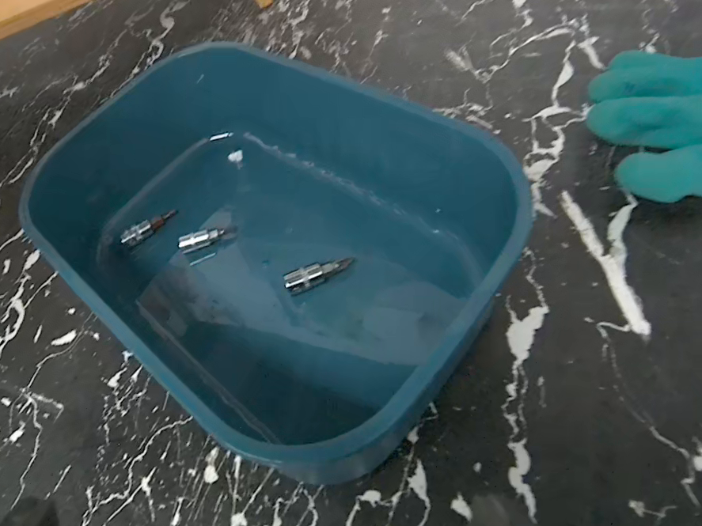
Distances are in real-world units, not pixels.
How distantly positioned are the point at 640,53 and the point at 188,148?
0.914 ft

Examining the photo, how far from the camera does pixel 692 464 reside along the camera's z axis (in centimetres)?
22.6

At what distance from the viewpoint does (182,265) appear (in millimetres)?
307

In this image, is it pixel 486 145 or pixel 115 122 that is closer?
pixel 486 145

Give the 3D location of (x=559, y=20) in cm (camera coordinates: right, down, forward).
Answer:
(14.1, -15.8, 38.6)

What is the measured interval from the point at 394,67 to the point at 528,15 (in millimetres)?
101

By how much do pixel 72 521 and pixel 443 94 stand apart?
313 millimetres

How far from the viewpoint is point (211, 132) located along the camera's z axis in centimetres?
35.7

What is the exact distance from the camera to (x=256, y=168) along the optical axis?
1.123ft

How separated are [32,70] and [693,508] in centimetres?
57.5

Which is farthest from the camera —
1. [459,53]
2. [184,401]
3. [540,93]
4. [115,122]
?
[459,53]

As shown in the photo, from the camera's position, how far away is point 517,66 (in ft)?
1.20

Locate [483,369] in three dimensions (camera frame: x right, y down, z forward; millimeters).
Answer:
(56, 43, 254)

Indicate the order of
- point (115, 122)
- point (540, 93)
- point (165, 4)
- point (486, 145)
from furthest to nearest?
point (165, 4) → point (540, 93) → point (115, 122) → point (486, 145)

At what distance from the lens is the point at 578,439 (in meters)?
0.23

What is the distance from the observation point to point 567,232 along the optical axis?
0.945 feet

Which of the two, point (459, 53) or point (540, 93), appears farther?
point (459, 53)

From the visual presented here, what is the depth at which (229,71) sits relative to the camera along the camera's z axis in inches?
12.93

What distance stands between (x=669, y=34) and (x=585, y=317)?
206 mm

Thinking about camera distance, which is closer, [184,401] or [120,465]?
[184,401]

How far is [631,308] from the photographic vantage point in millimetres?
262

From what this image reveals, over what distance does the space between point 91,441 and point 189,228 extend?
0.412ft

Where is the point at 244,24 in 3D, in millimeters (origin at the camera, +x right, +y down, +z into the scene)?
(-98, -201, 456)
